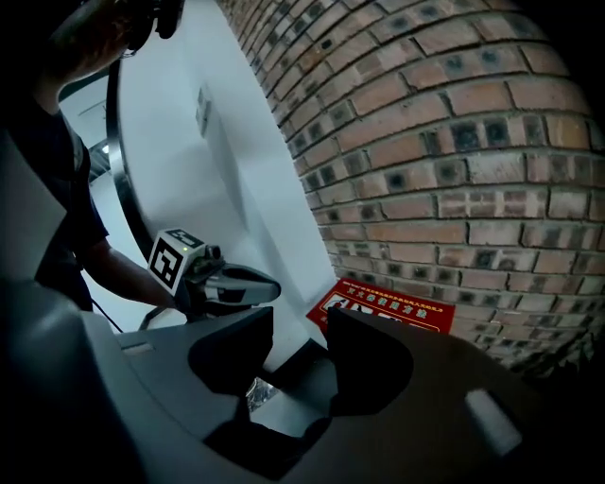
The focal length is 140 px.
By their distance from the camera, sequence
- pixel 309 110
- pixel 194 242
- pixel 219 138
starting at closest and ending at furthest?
pixel 194 242 < pixel 309 110 < pixel 219 138

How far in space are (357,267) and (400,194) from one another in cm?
28.2

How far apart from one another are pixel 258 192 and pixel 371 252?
374 mm

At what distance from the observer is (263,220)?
409 millimetres

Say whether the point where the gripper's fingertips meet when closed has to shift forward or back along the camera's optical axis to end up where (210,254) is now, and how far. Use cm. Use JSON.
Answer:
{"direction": "forward", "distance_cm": 10.3}

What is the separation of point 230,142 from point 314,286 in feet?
1.842

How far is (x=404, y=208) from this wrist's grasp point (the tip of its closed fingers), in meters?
0.304

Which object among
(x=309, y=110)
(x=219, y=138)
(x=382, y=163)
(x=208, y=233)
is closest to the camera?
(x=382, y=163)

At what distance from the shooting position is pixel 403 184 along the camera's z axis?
247mm

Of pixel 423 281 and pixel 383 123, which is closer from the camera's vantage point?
pixel 383 123

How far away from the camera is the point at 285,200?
442 mm

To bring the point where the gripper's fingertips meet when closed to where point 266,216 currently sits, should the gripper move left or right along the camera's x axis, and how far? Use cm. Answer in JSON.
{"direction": "left", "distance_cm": 10.0}

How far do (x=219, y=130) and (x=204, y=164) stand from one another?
0.464ft

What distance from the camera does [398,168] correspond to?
0.238 m

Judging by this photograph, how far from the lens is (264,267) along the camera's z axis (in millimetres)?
551

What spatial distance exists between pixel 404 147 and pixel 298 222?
35.6cm

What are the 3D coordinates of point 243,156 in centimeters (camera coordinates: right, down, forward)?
(-16.8, -23.3, 35.8)

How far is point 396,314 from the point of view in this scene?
286 mm

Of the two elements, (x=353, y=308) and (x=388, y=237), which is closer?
(x=388, y=237)

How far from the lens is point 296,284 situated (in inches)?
19.37

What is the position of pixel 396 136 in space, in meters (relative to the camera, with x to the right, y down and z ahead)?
(0.179, -0.193, 0.207)

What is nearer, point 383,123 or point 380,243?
point 383,123

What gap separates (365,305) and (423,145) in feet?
1.303

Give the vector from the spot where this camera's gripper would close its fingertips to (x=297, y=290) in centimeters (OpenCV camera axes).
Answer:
(-1.1, 14.1, 39.8)

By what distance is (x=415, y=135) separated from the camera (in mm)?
182

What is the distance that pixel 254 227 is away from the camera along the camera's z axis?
0.461 m

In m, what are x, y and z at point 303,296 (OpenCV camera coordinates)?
(0.006, 0.222, 0.516)
